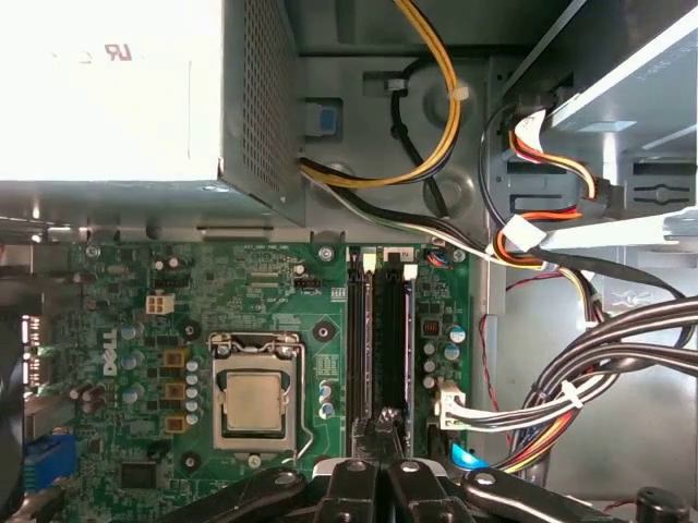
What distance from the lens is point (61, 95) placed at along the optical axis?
9.9 centimetres

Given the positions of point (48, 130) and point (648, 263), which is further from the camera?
point (648, 263)

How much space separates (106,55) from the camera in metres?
0.099

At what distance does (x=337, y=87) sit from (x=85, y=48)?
0.558ft

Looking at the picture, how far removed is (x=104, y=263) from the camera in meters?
0.245

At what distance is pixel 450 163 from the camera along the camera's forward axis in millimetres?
251

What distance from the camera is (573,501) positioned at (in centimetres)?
8.7

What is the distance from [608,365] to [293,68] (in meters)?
0.194

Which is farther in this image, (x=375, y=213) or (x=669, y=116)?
(x=375, y=213)

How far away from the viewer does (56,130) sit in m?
0.100

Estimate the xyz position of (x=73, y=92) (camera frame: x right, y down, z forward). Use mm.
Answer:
(-64, -41, 99)

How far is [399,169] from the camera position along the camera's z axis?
0.250 meters

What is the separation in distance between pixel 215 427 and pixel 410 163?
185 millimetres

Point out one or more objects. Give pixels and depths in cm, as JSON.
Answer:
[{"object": "look-alike dark stick", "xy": [358, 339], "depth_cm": 23.6}, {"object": "motherboard", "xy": [131, 326], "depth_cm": 24.2}]

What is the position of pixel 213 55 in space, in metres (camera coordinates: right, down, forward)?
(-0.031, -0.049, 0.098)

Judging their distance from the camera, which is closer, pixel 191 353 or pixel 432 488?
pixel 432 488

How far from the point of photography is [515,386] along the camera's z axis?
0.257 m

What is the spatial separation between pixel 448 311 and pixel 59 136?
19.5cm
